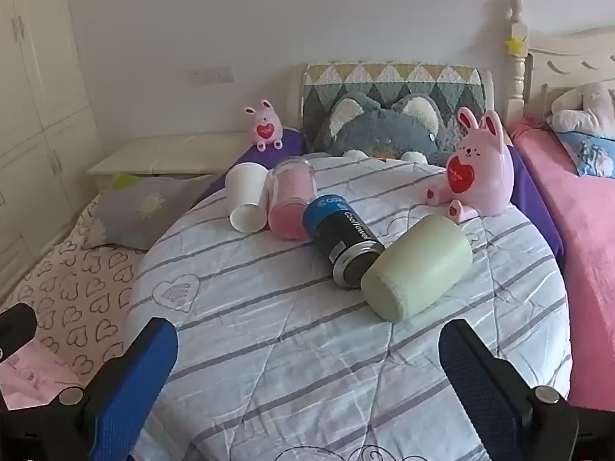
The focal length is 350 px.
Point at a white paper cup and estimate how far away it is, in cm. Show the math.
Pixel: (245, 183)
Edges: (227, 198), (268, 197)
Span in pixels = sqrt((268 - 227)^2 + (198 - 197)^2) = 41 px
Physical span ≈ 5.8 cm
Distance from the camera = focal length * physical span / span in pixels = 350 * 5.8 / 41 = 49.5 cm
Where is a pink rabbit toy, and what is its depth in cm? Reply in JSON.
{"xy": [477, 180], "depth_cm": 44.6}
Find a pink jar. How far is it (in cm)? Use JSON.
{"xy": [292, 178], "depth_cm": 49.3}
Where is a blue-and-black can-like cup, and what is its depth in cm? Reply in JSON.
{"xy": [337, 229], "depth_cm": 38.3}
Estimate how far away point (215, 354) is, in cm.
32.5
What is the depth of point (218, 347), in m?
0.332
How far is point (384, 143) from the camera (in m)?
1.061
